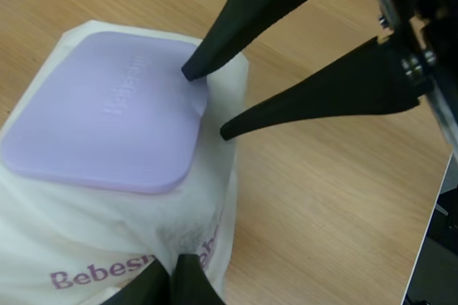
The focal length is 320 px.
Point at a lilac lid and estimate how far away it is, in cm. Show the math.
Pixel: (105, 110)
Edge pixels: (31, 99), (199, 123)
Apparent span = √((199 - 31)² + (123 - 99)²) = 170 px
True span ≈ 7.1 cm
Depth = focal length × true span / apparent span = 320 × 7.1 / 170 = 13.4 cm
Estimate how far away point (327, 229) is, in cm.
23.5
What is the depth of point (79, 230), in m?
0.107
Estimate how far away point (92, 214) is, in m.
0.107
